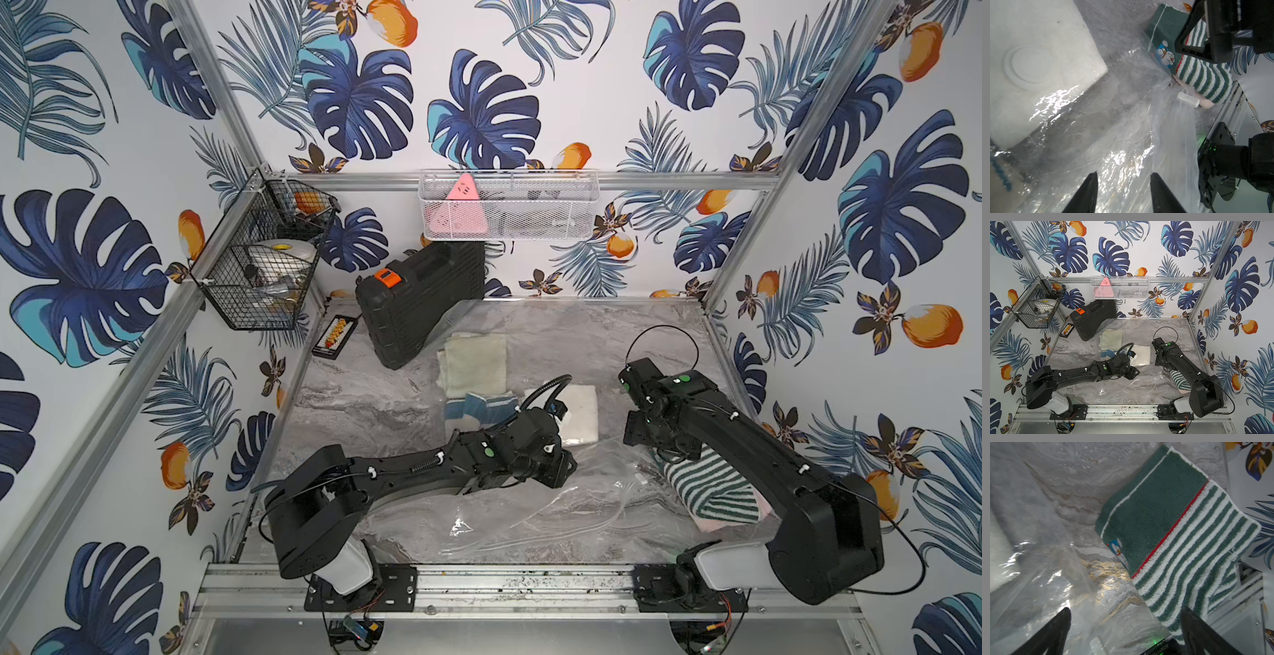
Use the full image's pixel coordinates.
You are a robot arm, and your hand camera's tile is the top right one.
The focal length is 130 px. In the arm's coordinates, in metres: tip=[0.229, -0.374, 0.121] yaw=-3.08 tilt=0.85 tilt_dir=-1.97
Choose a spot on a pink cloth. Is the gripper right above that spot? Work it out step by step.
Pink cloth: pixel (1205, 104)
Where the gripper would land: (1091, 165)
Offset right in the image ≈ 0.253 m
Offset up in the image ≈ 0.115 m
Image right, in the arm's axes = (cos(yaw), sin(yaw)) = (cos(-3.08), sin(-3.08)) = (-0.998, -0.062)
Image up, in the arm's axes = (-sin(yaw), cos(yaw)) = (0.062, -0.998)
Move = offset right × image right + offset up × image up = 0.253 × (-0.998, -0.062) + 0.115 × (0.062, -0.998) = (-0.245, -0.130) m
New position = tip + move = (0.229, -0.374) + (-0.245, -0.130) = (-0.016, -0.504) m
Length of the move = √((-0.245)² + (-0.130)²) = 0.277 m
Lined up (within 0.02 m)? 0.277 ≥ 0.02, so no
